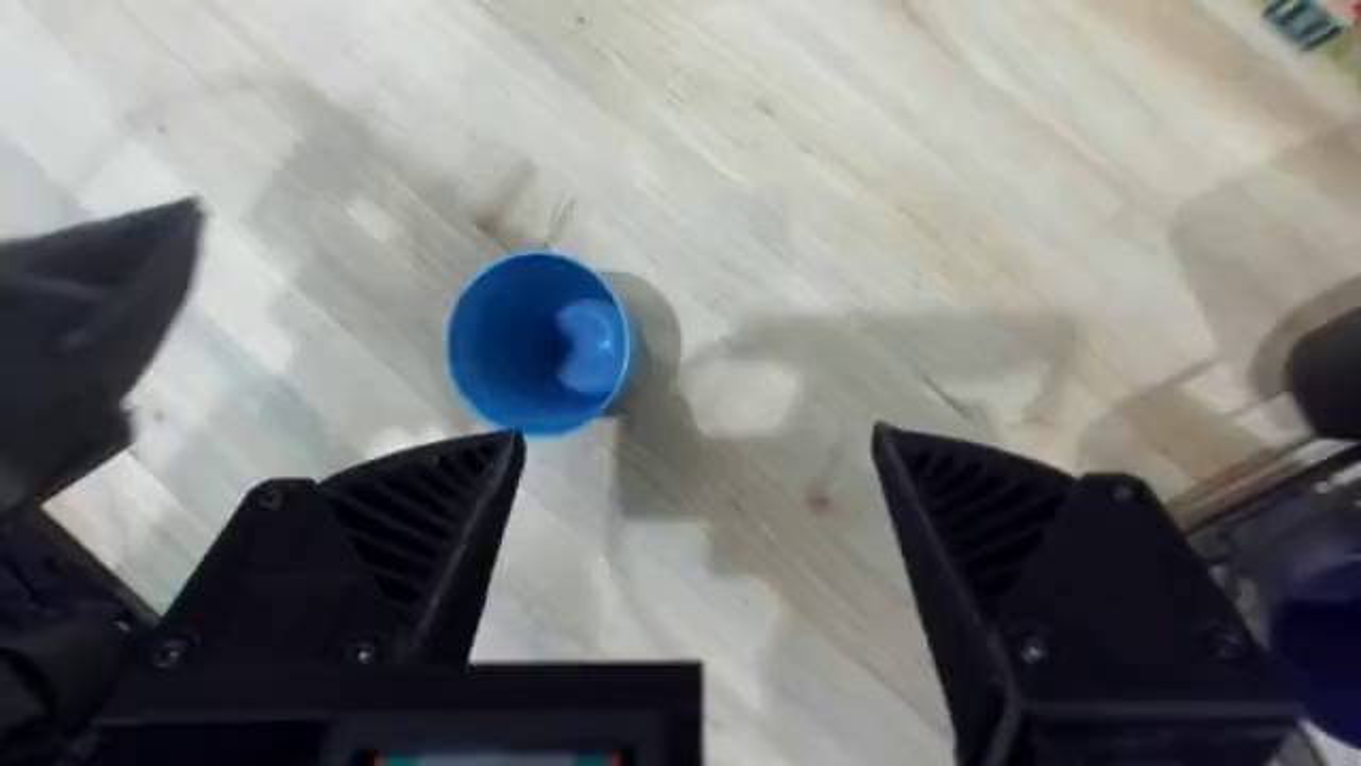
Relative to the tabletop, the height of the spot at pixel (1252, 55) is 0 inches.
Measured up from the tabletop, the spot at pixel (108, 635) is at 1 inch.
